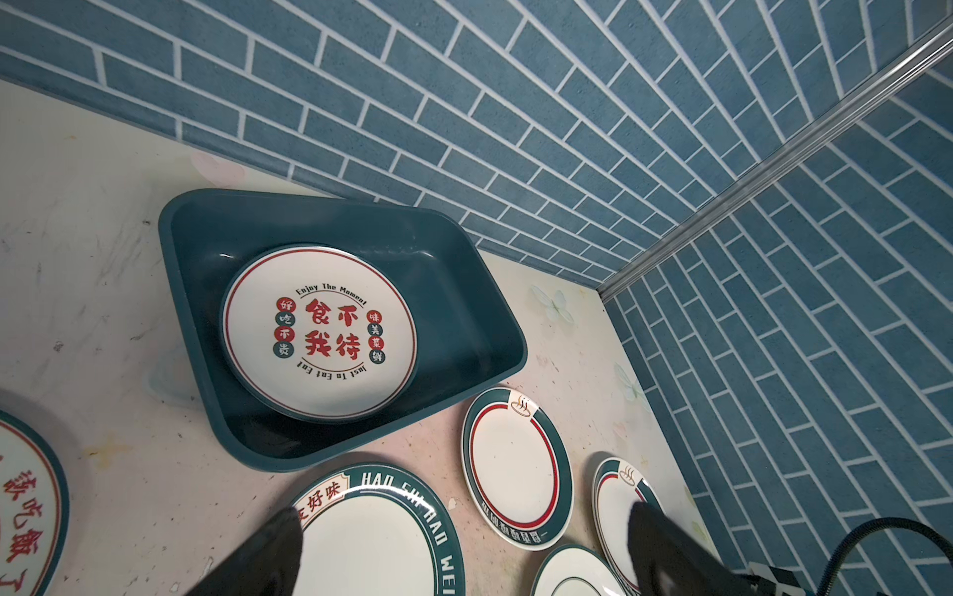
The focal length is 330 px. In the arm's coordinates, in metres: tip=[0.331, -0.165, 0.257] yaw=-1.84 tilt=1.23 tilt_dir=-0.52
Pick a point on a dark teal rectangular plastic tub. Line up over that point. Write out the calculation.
Dark teal rectangular plastic tub: at (220, 228)
Going straight down, the gripper lands at: (275, 583)
Offset right in the picture ~ -0.140 m
Offset up in the picture ~ 0.255 m
Picture right, in the arm's axes = (cos(yaw), sin(yaw)) = (cos(-1.84), sin(-1.84)) = (-0.266, -0.964)
Picture up, in the arm's axes = (-sin(yaw), cos(yaw)) = (0.964, -0.266)
Move = offset right * picture right + offset up * picture up = -0.140 * (-0.266, -0.964) + 0.255 * (0.964, -0.266) = (0.283, 0.067) m
New position = tip + move = (0.331, -0.165) + (0.283, 0.067) = (0.614, -0.098) m
Distance to move = sqrt(0.283**2 + 0.067**2) = 0.291 m
Lined up to begin with (within 0.02 m)? 0.291 >= 0.02, so no
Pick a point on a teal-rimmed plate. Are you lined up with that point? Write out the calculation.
Teal-rimmed plate: at (517, 468)
Going straight down, the gripper lands at: (275, 583)
Offset right in the picture ~ 0.253 m
Offset up in the picture ~ 0.118 m
Picture right, in the arm's axes = (cos(yaw), sin(yaw)) = (cos(-1.84), sin(-1.84)) = (-0.266, -0.964)
Picture up, in the arm's axes = (-sin(yaw), cos(yaw)) = (0.964, -0.266)
Move = offset right * picture right + offset up * picture up = 0.253 * (-0.266, -0.964) + 0.118 * (0.964, -0.266) = (0.046, -0.275) m
New position = tip + move = (0.331, -0.165) + (0.046, -0.275) = (0.377, -0.440) m
Distance to move = sqrt(0.046**2 + (-0.275)**2) = 0.279 m
Lined up (within 0.02 m)? 0.279 >= 0.02, so no
